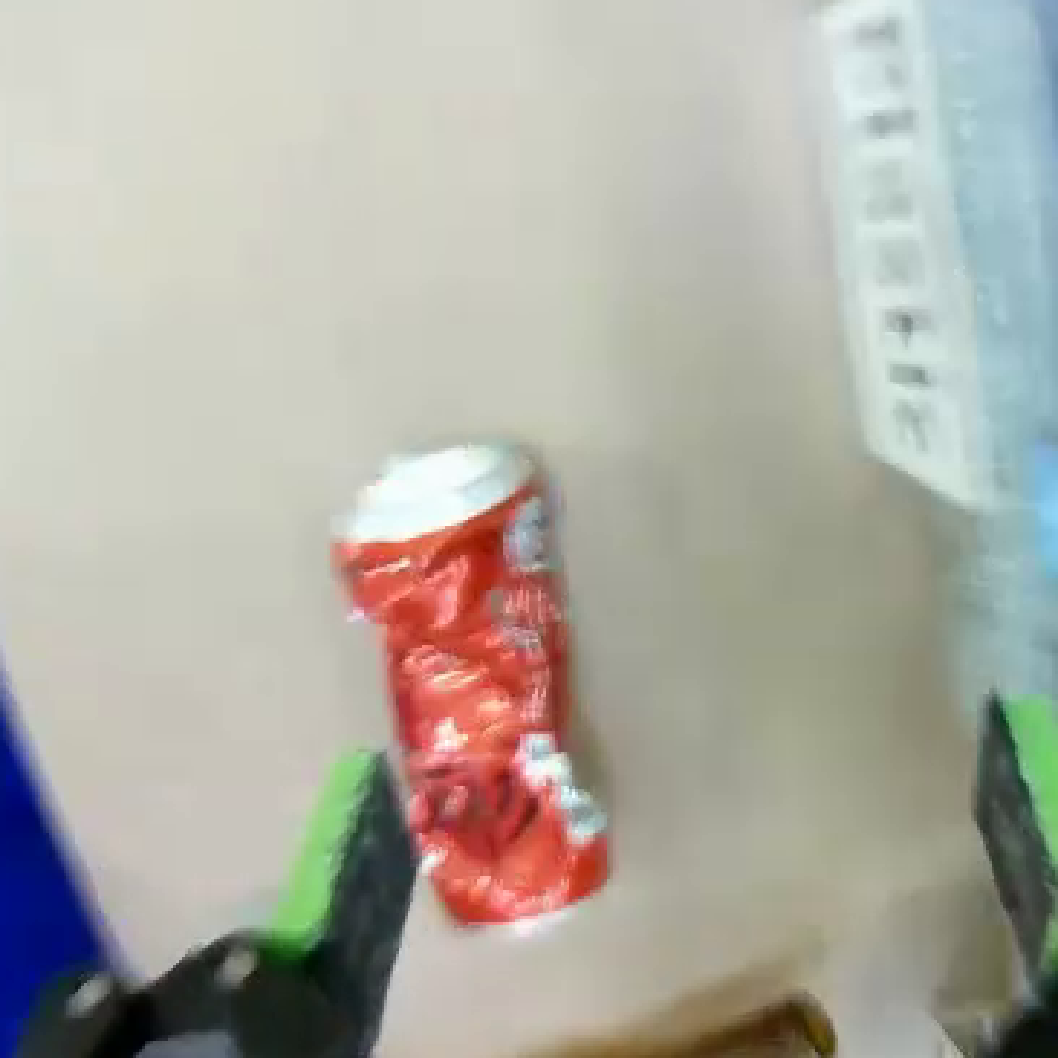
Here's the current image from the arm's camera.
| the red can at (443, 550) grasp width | 1.8 inches. |
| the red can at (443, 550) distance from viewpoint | 9.6 inches. |
